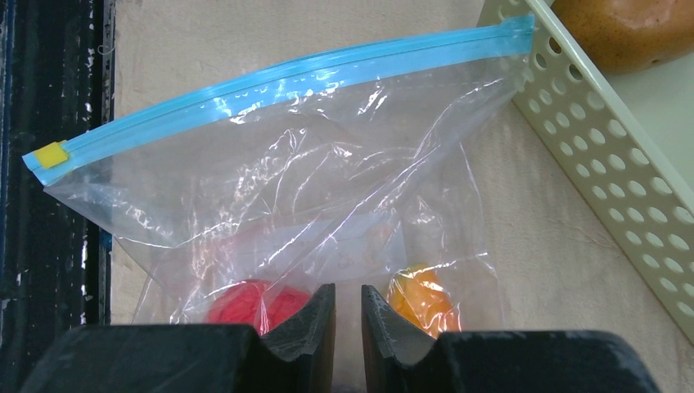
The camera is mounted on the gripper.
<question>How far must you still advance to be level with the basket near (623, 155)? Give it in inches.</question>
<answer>1.7 in</answer>
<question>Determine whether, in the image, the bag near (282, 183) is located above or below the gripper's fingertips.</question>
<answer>above</answer>
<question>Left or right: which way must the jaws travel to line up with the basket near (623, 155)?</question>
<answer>right</answer>
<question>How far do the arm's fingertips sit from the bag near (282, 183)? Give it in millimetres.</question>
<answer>98 mm</answer>
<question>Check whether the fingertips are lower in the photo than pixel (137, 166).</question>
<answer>yes</answer>
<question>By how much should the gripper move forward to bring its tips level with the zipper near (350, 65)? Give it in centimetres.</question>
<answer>5.6 cm</answer>
